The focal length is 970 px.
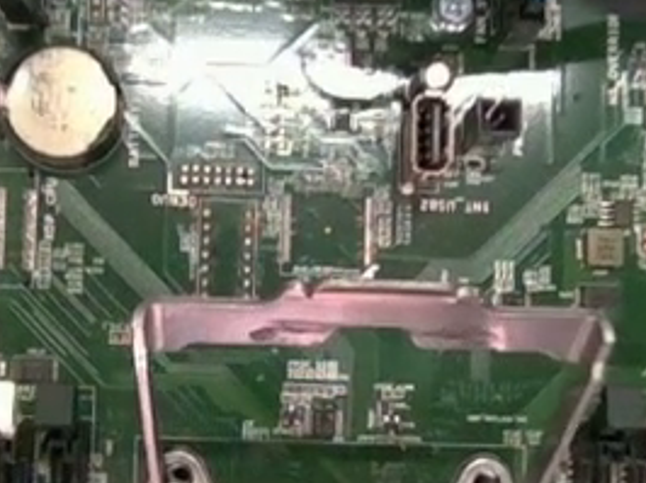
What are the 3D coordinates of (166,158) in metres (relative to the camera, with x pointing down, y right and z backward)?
(-0.015, -0.029, -0.179)

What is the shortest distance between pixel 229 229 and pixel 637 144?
0.257 ft

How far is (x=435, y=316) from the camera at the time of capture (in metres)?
0.179

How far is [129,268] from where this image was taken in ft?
0.577

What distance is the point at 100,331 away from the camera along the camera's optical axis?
0.570 feet

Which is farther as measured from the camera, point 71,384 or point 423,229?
point 423,229

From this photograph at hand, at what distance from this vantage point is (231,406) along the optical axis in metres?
0.173

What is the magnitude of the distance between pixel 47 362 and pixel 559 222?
9.8 centimetres

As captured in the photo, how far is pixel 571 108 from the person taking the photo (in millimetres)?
187

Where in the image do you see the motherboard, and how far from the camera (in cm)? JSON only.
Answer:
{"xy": [236, 178], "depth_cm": 18.0}

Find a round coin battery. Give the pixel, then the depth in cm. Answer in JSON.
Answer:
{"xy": [57, 100], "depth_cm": 17.3}

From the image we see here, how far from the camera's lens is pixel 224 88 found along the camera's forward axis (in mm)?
182

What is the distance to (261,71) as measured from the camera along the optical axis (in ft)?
0.601

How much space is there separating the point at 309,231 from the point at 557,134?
0.050m

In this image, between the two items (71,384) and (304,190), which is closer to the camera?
(71,384)

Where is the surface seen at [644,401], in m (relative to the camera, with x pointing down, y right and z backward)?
(0.028, 0.055, -0.166)

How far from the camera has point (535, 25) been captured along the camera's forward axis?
0.596ft
